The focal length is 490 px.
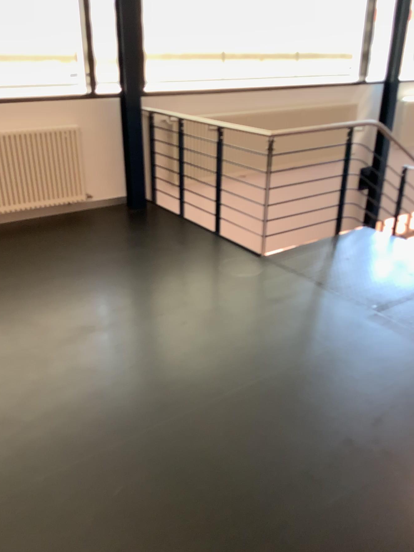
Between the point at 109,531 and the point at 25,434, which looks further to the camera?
the point at 25,434

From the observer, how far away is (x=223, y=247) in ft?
13.7

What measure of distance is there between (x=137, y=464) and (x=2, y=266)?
94.1 inches

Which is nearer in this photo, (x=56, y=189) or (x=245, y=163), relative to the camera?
(x=245, y=163)

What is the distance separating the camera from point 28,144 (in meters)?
4.48

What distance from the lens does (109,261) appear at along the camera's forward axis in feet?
12.7

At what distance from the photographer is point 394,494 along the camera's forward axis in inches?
73.4

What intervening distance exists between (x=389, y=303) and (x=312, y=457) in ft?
5.17

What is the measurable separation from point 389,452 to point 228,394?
29.9 inches

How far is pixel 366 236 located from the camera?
445 cm

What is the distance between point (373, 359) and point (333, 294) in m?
0.79

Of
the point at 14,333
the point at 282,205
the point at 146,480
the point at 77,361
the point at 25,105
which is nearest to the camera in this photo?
the point at 146,480

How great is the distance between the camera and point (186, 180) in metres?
4.76

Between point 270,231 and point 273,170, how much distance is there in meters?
0.50

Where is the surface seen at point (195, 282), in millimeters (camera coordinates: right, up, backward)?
(-80, -47, -3535)

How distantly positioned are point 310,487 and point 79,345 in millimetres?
1489

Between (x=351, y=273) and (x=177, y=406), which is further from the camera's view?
(x=351, y=273)

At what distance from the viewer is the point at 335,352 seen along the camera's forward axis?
108 inches

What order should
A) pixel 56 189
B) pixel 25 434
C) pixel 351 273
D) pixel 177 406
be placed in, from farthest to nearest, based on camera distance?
1. pixel 56 189
2. pixel 351 273
3. pixel 177 406
4. pixel 25 434

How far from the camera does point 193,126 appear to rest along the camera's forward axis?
14.8ft

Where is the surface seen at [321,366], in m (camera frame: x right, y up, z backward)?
(0.61, -0.48, -2.62)

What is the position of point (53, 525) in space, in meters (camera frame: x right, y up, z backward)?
(-0.54, -0.87, -1.73)

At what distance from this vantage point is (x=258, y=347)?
109 inches
